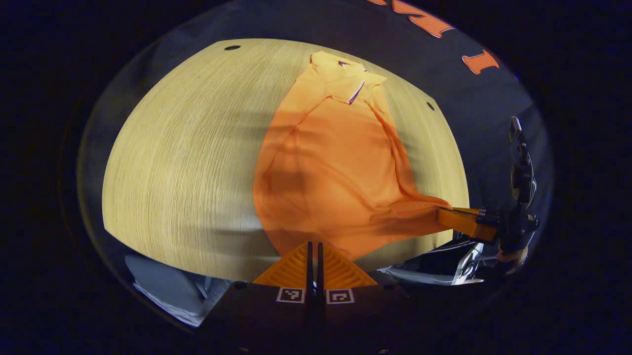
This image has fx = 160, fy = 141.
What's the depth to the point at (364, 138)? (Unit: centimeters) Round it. 29cm.
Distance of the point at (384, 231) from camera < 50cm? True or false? True.
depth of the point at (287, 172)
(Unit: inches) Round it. 9in.
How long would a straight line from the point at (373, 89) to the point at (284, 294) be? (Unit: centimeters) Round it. 50cm.
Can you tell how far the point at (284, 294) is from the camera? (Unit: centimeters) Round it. 6cm.
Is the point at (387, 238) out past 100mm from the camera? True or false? True.
